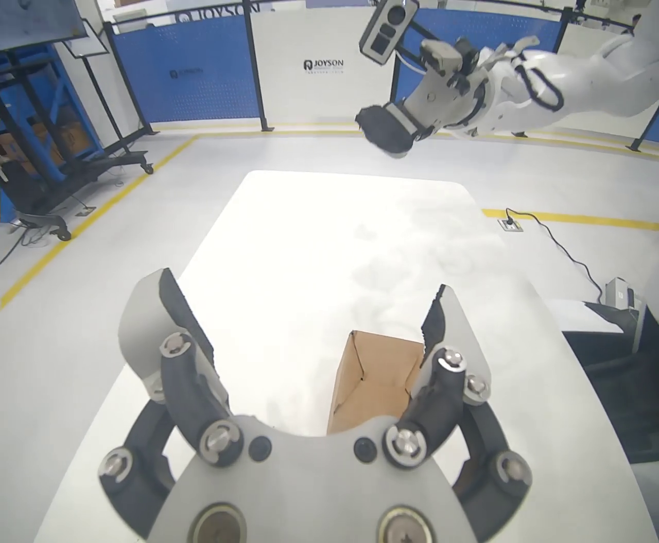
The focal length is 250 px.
Operator: How far does point (202, 44) lie from the point of view of this shot?
Robot: 2.35 m.
Operator: Is it the case that point (197, 56) is closer to the camera than point (548, 181)?
Robot: No.
Operator: what is distance of point (492, 252) to the camera
Robot: 0.46 m.
